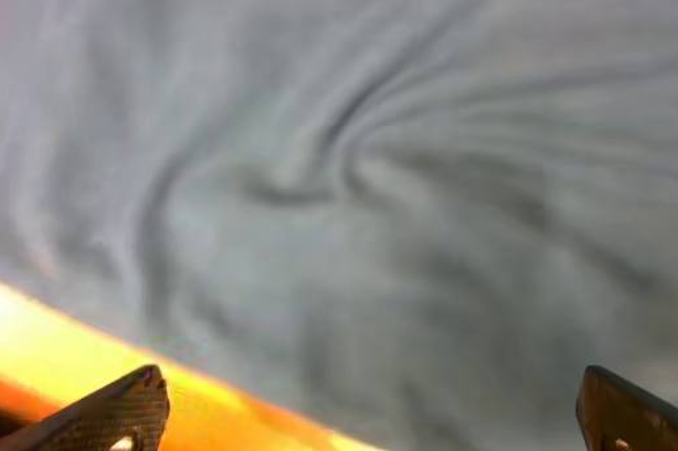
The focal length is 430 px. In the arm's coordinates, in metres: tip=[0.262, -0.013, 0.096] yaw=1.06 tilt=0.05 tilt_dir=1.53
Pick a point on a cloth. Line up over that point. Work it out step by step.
Cloth: pixel (399, 203)
Where the gripper would land: (363, 209)
Error right in the picture ≈ 0.016 m
Error up in the picture ≈ 0.002 m
Picture right, in the arm's axes = (cos(yaw), sin(yaw)) = (cos(1.06), sin(1.06)) = (0.489, 0.872)
Picture up, in the arm's axes = (-sin(yaw), cos(yaw)) = (-0.872, 0.489)
Move = error right × picture right + error up × picture up = 0.016 × (0.489, 0.872) + 0.002 × (-0.872, 0.489) = (0.006, 0.015) m
Target = tip + move = (0.262, -0.013) + (0.006, 0.015) = (0.268, 0.002) m
Length of the move = √(0.006² + 0.015²) = 0.016 m
Lined up before the move (within 0.02 m)? 0.016 < 0.02, so yes
